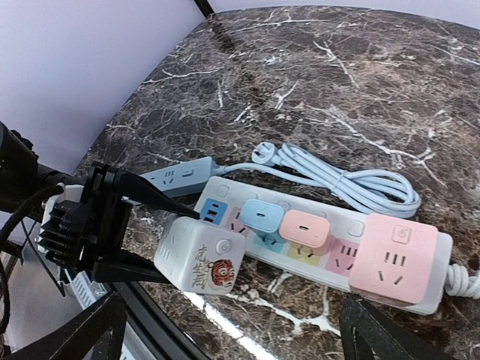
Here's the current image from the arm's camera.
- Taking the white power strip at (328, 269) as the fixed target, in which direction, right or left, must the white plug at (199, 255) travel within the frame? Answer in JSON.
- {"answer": "right"}
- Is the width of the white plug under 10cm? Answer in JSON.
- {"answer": true}
